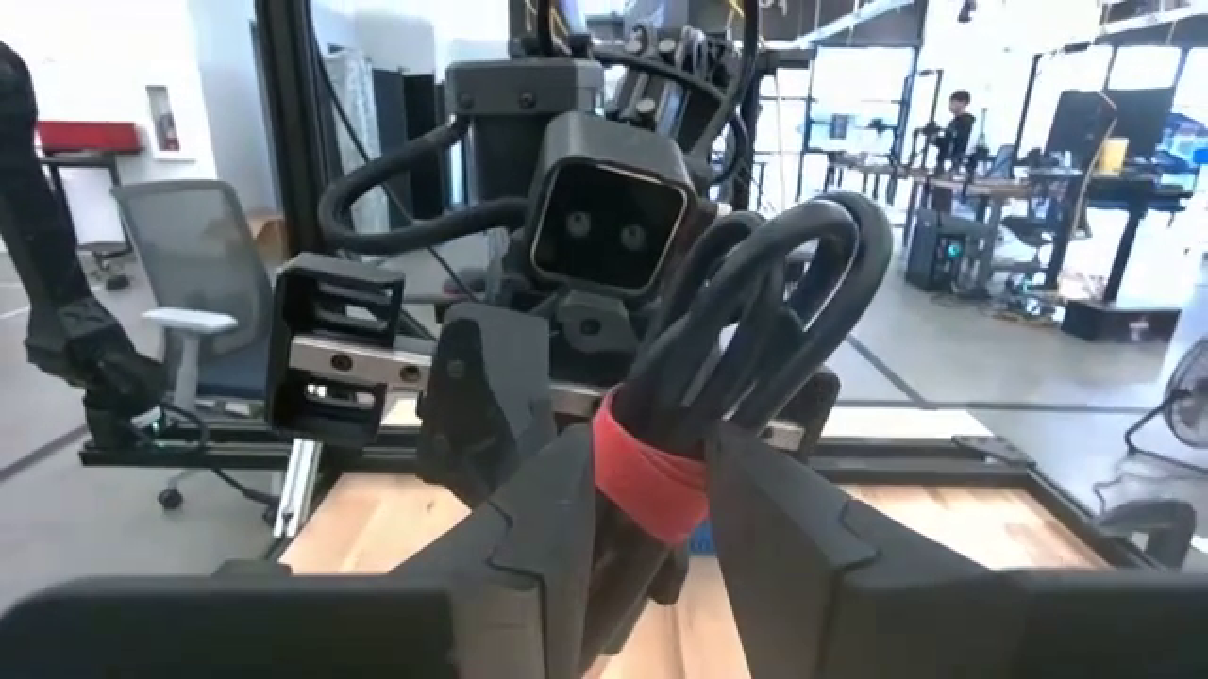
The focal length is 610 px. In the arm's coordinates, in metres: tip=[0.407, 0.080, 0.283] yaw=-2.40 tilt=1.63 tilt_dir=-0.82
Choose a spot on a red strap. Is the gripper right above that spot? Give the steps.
Red strap: at (657, 485)
Going straight down, the gripper lands at: (656, 487)
Error right in the picture ~ -0.001 m
Error up in the picture ~ -0.001 m
Picture right, in the arm's axes = (cos(yaw), sin(yaw)) = (cos(-2.40), sin(-2.40)) = (-0.737, -0.675)
Picture up, in the arm's axes = (-sin(yaw), cos(yaw)) = (0.675, -0.737)
Move = error right * picture right + error up * picture up = -0.001 * (-0.737, -0.675) + (-0.001) * (0.675, -0.737) = (0.000, 0.001) m
New position = tip + move = (0.407, 0.080) + (0.000, 0.001) = (0.407, 0.081) m
Length of the move = sqrt(0.000**2 + 0.001**2) = 0.001 m
Lined up (within 0.02 m)? 0.001 < 0.02, so yes
